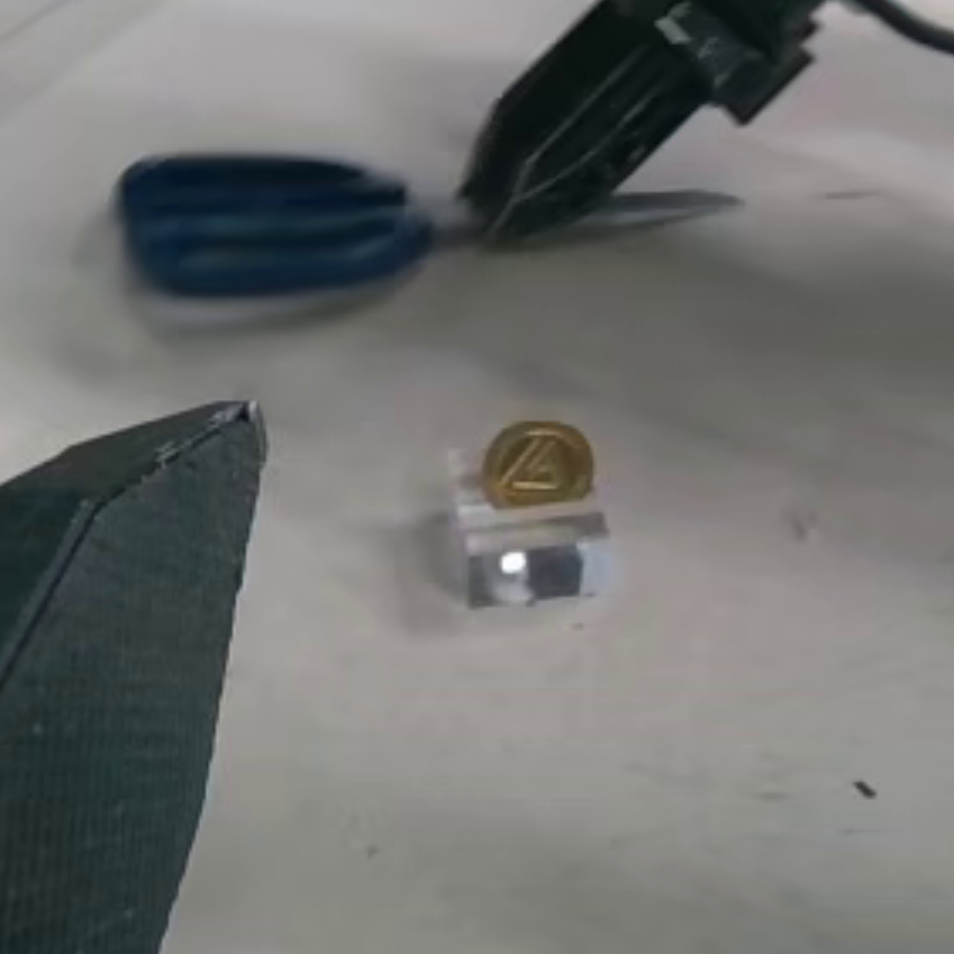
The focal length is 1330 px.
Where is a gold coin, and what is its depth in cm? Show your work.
Location: (537, 466)
Opposite edges: (483, 465), (591, 465)
Size in the image = 591 - 483 = 108 px
Real size ~ 2.2 cm
Depth = focal length * real size / size in the image = 1330 * 2.2 / 108 = 27.1 cm
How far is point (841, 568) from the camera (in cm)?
28.9
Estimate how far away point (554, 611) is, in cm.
27.2
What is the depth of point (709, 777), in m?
0.25
